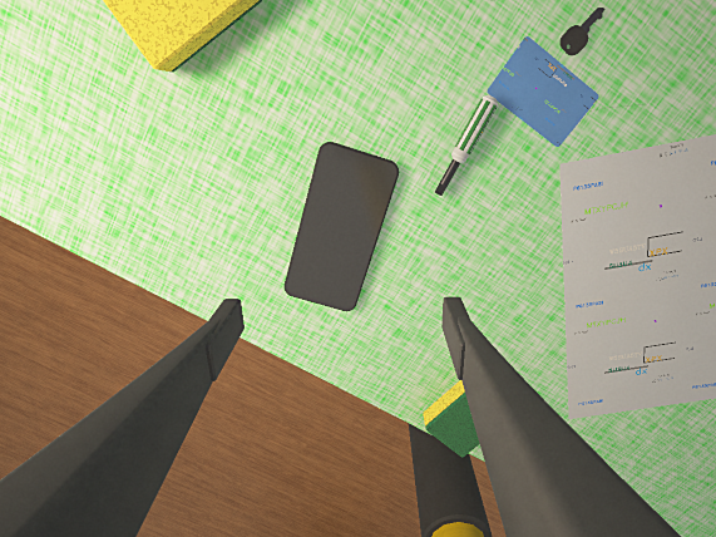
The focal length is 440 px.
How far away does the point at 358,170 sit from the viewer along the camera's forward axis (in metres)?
0.411

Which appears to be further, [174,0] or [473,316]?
[473,316]

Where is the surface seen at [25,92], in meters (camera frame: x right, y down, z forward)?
(-0.300, -0.159, 0.406)

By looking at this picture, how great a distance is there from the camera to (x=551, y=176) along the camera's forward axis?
0.416 metres

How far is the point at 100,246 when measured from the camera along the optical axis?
1.489ft

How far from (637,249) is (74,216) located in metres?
0.563

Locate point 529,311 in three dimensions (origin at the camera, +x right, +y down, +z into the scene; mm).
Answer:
(183, 46, 464)

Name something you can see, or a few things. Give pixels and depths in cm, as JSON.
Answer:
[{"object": "key", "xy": [579, 34], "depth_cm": 37.3}, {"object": "phone", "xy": [340, 226], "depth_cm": 43.0}, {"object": "sponge", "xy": [177, 11], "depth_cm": 34.9}, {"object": "card", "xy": [542, 92], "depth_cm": 39.1}, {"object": "screwdriver", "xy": [468, 138], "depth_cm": 39.2}]

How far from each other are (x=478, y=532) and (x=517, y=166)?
44.2 cm

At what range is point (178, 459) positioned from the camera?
5.378ft

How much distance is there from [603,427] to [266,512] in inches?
61.90

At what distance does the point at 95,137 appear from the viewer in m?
0.417

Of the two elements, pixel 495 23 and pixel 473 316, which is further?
pixel 473 316

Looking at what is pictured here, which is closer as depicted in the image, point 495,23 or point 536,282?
point 495,23

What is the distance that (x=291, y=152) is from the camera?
0.416m

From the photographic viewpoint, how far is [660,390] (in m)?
0.492

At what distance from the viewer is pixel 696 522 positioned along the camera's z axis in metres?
0.557

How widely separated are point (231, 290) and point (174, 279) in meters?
0.059
